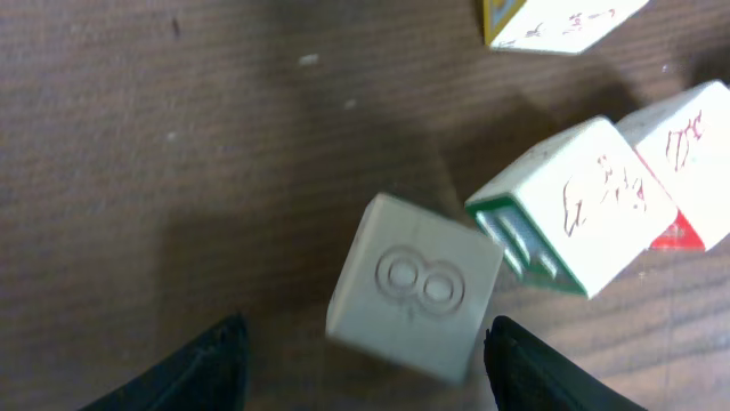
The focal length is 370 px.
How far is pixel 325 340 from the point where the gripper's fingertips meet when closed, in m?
0.012

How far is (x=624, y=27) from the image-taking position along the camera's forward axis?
12.2 cm

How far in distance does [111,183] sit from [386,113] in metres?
0.078

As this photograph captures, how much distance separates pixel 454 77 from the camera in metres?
0.113

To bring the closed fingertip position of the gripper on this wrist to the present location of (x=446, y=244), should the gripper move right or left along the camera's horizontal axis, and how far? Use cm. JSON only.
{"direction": "right", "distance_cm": 1.7}

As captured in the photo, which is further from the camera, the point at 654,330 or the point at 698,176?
the point at 654,330

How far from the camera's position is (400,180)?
0.108m

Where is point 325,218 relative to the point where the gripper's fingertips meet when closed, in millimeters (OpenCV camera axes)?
(-11, -30, 9)

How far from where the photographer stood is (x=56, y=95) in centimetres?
9.9

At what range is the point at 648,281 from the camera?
0.113 meters

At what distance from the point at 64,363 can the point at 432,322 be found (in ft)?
0.305

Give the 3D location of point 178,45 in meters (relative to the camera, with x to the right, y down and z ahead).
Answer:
(-0.054, -0.046, 0.104)

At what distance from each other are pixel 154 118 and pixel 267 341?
0.225ft

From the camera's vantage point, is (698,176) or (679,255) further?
(679,255)

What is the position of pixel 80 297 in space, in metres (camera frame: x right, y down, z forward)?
(-0.074, 0.023, 0.095)

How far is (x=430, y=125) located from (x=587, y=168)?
1.74 inches

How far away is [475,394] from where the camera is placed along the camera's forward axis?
104 millimetres

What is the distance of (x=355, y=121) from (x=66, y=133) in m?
0.078

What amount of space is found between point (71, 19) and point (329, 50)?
0.234ft

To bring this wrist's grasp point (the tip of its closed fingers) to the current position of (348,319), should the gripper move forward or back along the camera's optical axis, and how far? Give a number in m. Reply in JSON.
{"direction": "back", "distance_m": 0.022}

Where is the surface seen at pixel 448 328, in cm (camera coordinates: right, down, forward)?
(1.6, 2.4, 7.4)

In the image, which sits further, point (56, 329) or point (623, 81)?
point (623, 81)

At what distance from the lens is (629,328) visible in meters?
0.111

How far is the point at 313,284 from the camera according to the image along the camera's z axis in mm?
102

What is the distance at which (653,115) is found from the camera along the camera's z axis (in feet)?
0.318
